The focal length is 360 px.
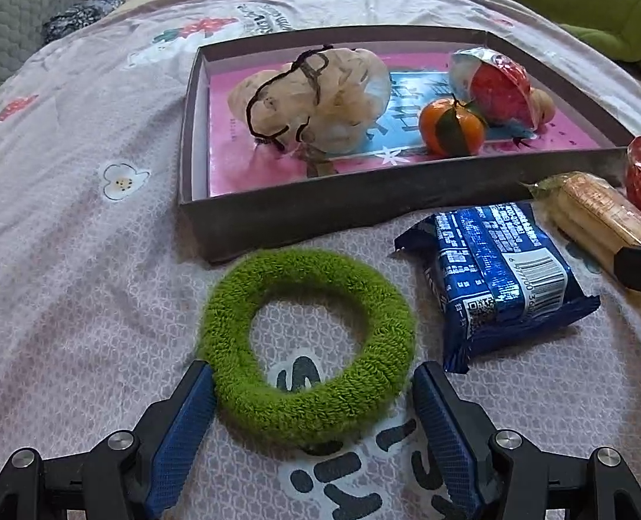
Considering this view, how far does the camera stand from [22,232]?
0.164 metres

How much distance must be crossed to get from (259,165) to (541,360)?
167 millimetres

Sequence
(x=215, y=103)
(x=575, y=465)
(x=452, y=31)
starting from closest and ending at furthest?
(x=575, y=465)
(x=215, y=103)
(x=452, y=31)

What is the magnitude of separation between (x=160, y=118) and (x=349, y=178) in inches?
6.78

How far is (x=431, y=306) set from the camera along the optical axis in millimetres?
134

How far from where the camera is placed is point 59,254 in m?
0.150

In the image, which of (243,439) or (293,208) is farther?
(293,208)

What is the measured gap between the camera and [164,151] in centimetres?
21.2

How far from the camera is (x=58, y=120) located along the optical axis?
264mm

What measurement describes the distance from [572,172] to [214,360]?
189mm

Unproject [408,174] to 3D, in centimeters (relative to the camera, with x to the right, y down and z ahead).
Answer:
(3.8, -3.7, 15.1)

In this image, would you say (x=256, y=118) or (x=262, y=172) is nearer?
(x=256, y=118)

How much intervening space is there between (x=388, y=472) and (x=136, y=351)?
0.100 metres

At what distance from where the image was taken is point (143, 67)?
31.9 centimetres

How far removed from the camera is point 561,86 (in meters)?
0.240

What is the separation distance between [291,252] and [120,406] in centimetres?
8.6

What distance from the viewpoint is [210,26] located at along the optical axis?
1.306 feet

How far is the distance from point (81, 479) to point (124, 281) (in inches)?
3.77

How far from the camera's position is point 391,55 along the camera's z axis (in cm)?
30.4

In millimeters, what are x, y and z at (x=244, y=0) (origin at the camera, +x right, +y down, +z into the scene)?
(-127, -440, 493)

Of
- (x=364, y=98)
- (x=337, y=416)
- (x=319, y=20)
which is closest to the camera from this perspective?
(x=337, y=416)

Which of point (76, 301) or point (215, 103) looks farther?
point (215, 103)

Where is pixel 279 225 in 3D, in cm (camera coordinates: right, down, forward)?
(-1.8, -1.5, 15.4)
